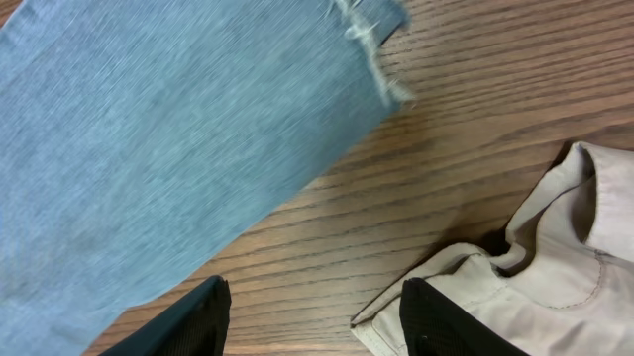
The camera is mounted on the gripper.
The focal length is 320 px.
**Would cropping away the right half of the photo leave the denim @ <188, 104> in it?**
yes

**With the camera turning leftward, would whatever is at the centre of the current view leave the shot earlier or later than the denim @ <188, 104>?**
earlier

